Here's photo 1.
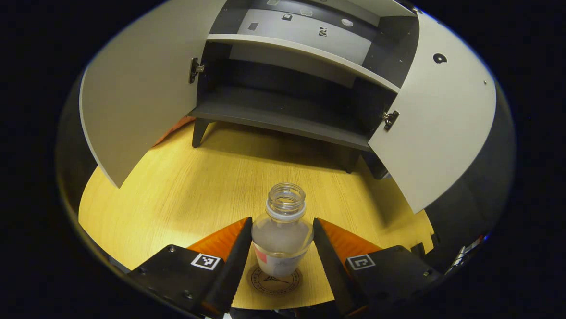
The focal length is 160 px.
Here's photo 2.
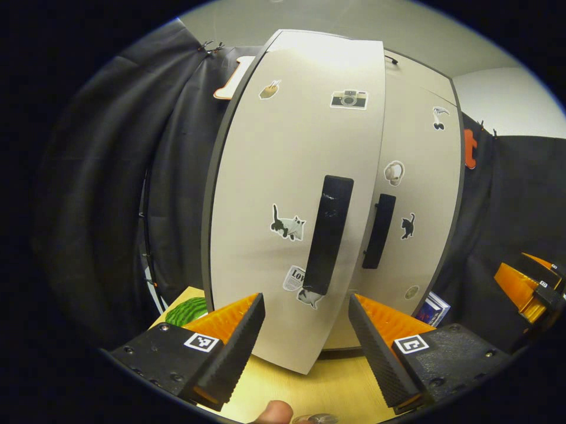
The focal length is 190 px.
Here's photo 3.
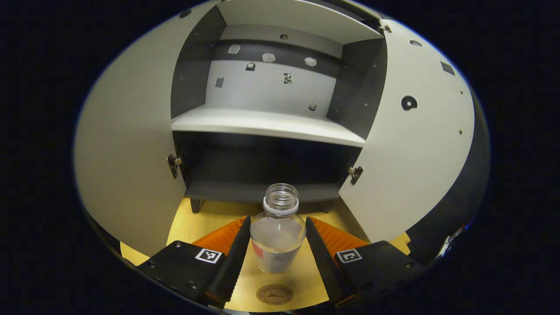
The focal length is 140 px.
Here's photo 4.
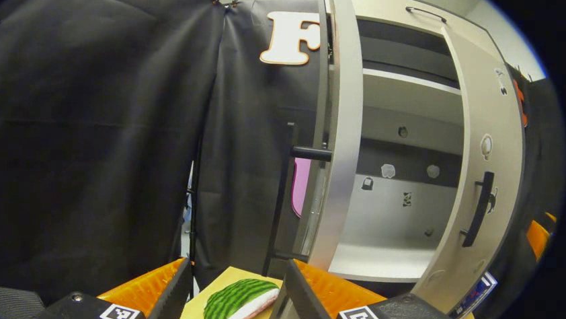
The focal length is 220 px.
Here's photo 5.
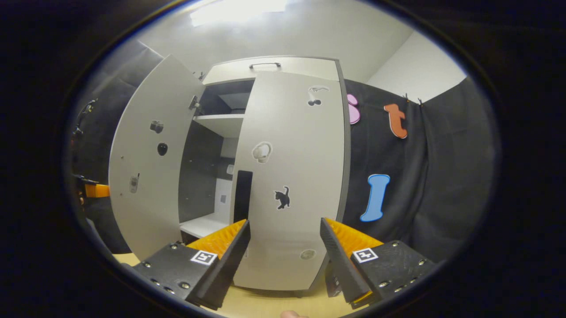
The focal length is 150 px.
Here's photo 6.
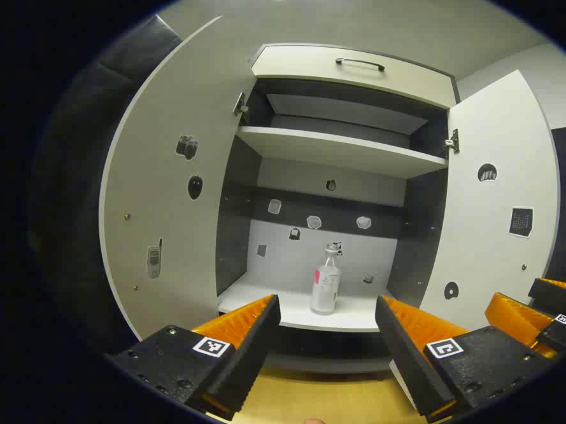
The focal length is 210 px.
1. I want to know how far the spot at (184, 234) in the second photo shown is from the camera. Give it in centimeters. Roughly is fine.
63 centimeters.
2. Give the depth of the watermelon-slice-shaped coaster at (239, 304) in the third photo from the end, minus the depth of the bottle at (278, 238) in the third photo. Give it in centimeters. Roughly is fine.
34 centimeters.
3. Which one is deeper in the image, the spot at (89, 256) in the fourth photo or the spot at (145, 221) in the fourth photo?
The spot at (145, 221) in the fourth photo.
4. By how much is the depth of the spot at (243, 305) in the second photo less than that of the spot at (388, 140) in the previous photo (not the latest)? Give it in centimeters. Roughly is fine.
57 centimeters.
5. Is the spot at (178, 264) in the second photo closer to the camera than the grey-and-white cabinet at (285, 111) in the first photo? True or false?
False.
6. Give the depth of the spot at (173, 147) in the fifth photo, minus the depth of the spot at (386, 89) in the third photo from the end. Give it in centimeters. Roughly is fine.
-10 centimeters.
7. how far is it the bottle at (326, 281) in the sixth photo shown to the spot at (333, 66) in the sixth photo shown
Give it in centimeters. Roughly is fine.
57 centimeters.
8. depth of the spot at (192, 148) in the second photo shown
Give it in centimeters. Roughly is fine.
59 centimeters.
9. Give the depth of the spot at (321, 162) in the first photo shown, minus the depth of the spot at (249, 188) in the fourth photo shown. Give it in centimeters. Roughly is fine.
-30 centimeters.
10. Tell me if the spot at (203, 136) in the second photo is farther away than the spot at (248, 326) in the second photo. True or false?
True.
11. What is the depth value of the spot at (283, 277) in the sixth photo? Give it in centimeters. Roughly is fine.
67 centimeters.
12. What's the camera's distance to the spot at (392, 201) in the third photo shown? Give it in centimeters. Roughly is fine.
20 centimeters.
